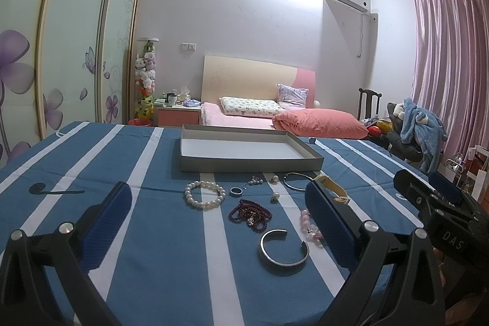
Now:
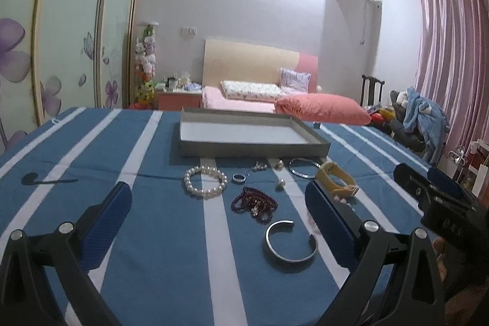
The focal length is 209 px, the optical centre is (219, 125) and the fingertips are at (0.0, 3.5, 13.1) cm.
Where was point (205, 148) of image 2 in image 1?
[205, 163]
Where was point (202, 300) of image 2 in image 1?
[201, 299]
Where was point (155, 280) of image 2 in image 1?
[159, 282]
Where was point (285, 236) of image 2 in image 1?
[278, 243]
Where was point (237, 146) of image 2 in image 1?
[234, 162]
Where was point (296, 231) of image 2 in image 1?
[289, 238]
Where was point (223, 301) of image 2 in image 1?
[222, 300]
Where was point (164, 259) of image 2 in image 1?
[167, 263]
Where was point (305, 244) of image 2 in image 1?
[297, 250]
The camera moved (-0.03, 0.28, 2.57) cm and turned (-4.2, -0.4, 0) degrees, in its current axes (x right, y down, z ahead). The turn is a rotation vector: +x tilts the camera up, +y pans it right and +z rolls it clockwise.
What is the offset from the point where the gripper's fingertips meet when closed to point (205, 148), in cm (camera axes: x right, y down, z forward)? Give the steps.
Match in image 1: (205, 163)
Lens distortion: small
Corrected for the turn = (205, 163) rotated by (4.2, 0.4, 0) degrees = (207, 147)
Parallax in x = 207 - 205 = 2 px, too small to triangulate
Estimated depth ≈ 37.7 cm
Right of the camera = (x - centre x) · depth / focal length = (205 - 219) · 37.7 / 209 = -2.5 cm
Down from the camera = (y - centre y) · depth / focal length = (148 - 125) · 37.7 / 209 = 4.1 cm
Offset = (right, down, depth) - fingertips = (-2.5, 4.1, 37.7) - (0.0, 3.5, 13.1) = (-2.5, 0.6, 24.6) cm
Is that point where the fingertips would close? no
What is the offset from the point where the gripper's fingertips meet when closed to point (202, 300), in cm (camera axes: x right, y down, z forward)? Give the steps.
Match in image 1: (201, 299)
Lens distortion: too large to triangulate
Estimated depth ≈ 13.8 cm
Right of the camera ≈ -1.6 cm
Down from the camera ≈ 15.6 cm
Offset = (right, down, depth) - fingertips = (-1.6, 15.6, 13.8) - (0.0, 3.5, 13.1) = (-1.6, 12.1, 0.7) cm
Is that point where the fingertips would close? no
